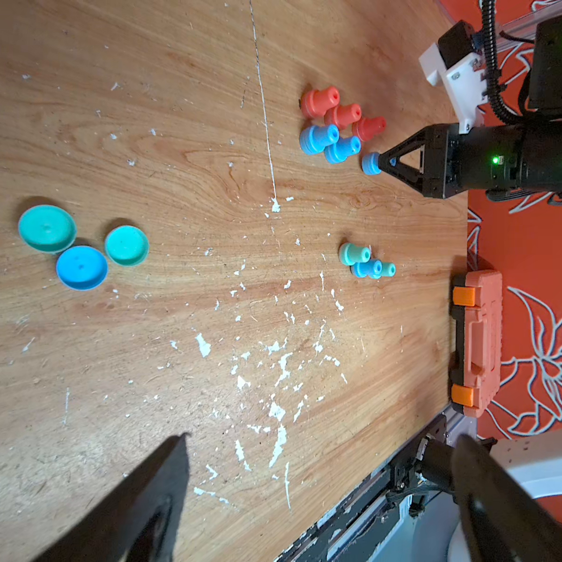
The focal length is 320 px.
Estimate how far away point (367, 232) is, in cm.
42.9
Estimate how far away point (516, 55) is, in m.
0.68
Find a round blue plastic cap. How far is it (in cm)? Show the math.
Pixel: (80, 262)
Opposite edges: (82, 246), (82, 290)
Span in the image = 290 - 246 = 44 px
True span: about 2.7 cm
Depth = focal length * true span / span in the image = 320 * 2.7 / 44 = 19.6 cm
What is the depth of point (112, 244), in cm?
21.3
